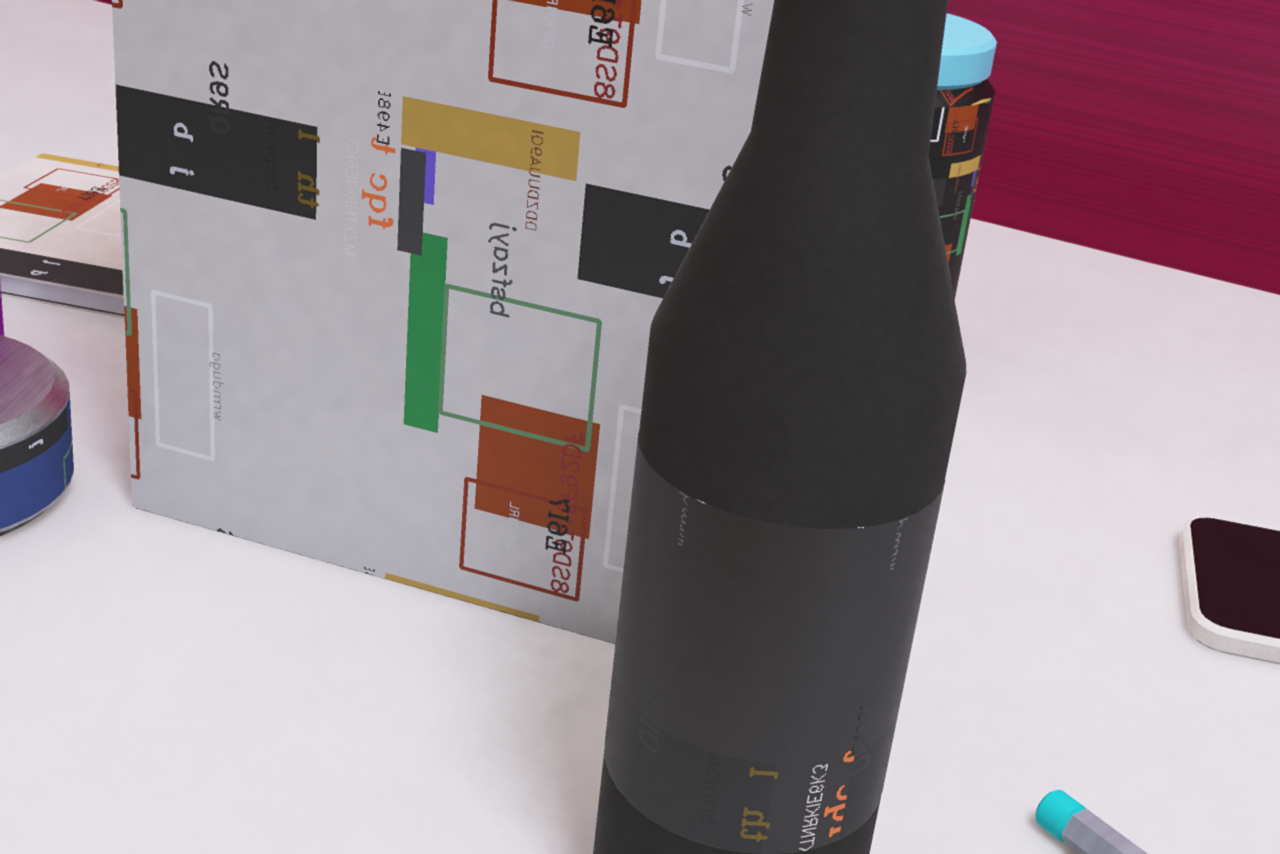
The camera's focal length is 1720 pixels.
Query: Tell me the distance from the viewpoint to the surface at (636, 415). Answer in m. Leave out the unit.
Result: 0.443
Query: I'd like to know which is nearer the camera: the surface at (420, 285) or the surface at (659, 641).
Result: surface at (659, 641)
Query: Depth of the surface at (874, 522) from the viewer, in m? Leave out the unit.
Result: 0.312
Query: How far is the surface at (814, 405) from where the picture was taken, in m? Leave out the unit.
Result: 0.299
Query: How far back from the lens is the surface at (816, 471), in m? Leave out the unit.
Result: 0.304
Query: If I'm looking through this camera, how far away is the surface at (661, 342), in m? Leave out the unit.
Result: 0.316
